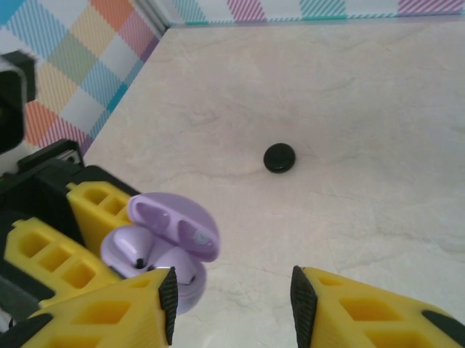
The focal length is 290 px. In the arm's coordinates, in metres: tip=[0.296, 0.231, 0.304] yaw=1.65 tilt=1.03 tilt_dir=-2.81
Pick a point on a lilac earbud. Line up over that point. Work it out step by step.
Lilac earbud: at (134, 241)
Spot straight below the gripper: (333, 321)
Gap right in the picture: about -0.045 m
Gap up in the picture: about 0.020 m
Picture right, in the arm's axes = (cos(yaw), sin(yaw)) = (cos(1.65), sin(1.65)) = (-0.079, 0.997)
Picture up, in the arm's axes = (-sin(yaw), cos(yaw)) = (-0.997, -0.079)
Move = gap right * picture right + gap up * picture up = -0.045 * (-0.079, 0.997) + 0.020 * (-0.997, -0.079) = (-0.016, -0.046) m
Goal = tip + move = (0.296, 0.231) + (-0.016, -0.046) = (0.280, 0.185) m
Distance to move = sqrt((-0.016)^2 + (-0.046)^2) = 0.049 m
Lined up to begin with (within 0.02 m)? 0.049 >= 0.02, so no
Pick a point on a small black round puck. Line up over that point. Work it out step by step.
Small black round puck: at (280, 156)
Spot straight below the gripper: (333, 321)
Gap right in the picture: about -0.035 m
Gap up in the picture: about 0.224 m
Picture right, in the arm's axes = (cos(yaw), sin(yaw)) = (cos(1.65), sin(1.65)) = (-0.079, 0.997)
Picture up, in the arm's axes = (-sin(yaw), cos(yaw)) = (-0.997, -0.079)
Move = gap right * picture right + gap up * picture up = -0.035 * (-0.079, 0.997) + 0.224 * (-0.997, -0.079) = (-0.221, -0.053) m
Goal = tip + move = (0.296, 0.231) + (-0.221, -0.053) = (0.075, 0.178) m
Distance to move = sqrt((-0.221)^2 + (-0.053)^2) = 0.227 m
Lined up to begin with (within 0.02 m)? 0.227 >= 0.02, so no
